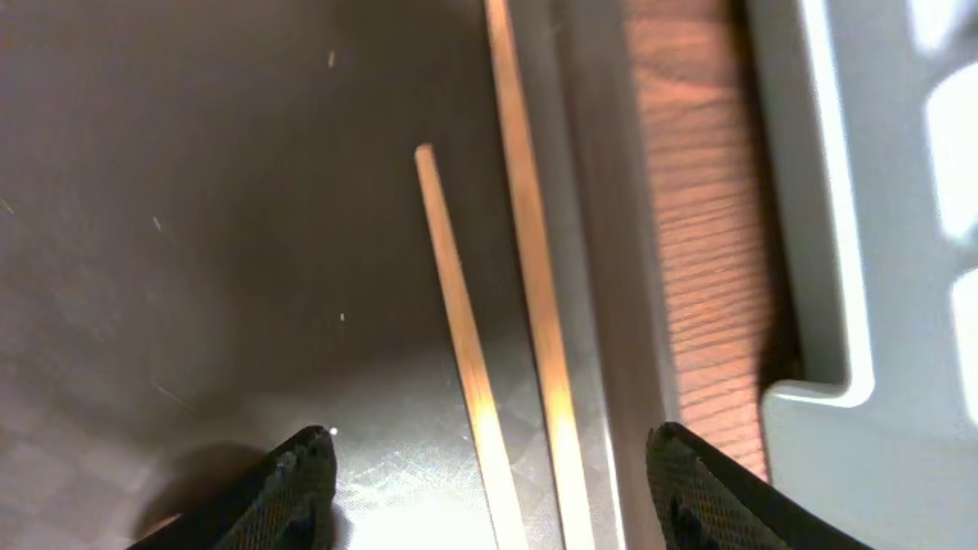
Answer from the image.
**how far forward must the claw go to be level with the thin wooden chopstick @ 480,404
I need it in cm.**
roughly 3 cm

